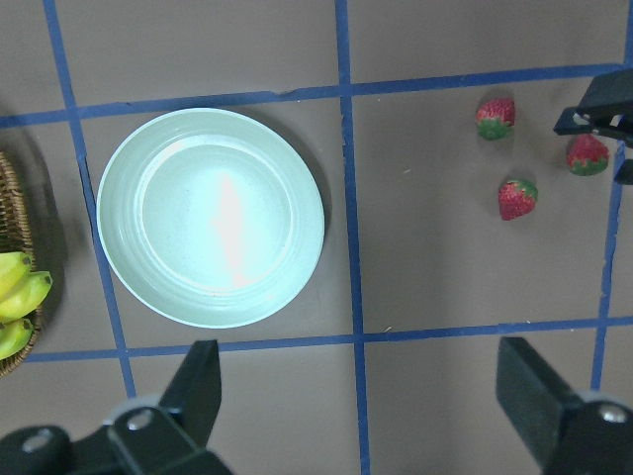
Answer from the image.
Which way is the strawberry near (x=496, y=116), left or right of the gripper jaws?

right

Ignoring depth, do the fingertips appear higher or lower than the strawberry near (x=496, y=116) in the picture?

lower

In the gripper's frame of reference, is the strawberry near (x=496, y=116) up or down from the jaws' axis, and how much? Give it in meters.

up 0.088

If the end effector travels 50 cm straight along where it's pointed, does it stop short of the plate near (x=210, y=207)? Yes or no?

no

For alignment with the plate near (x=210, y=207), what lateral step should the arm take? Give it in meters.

left 0.121

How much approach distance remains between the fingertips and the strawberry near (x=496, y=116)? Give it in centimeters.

23.9

